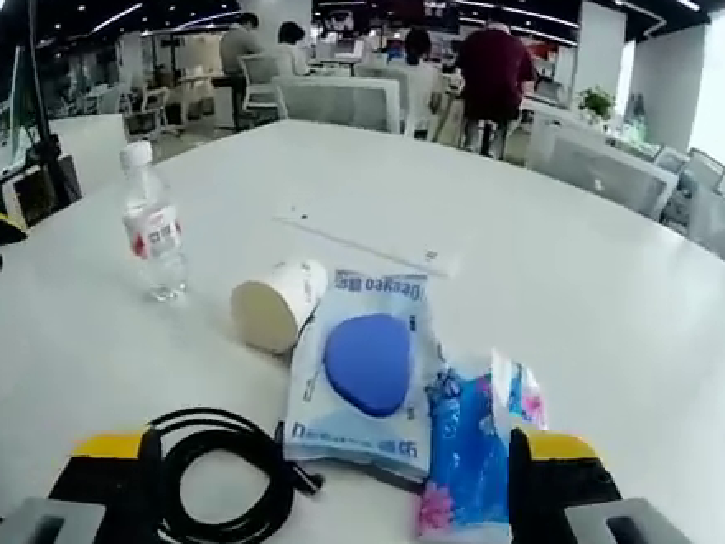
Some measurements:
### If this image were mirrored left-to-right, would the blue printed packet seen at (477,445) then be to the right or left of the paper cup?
left

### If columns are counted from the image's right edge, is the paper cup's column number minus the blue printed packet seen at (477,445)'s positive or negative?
positive

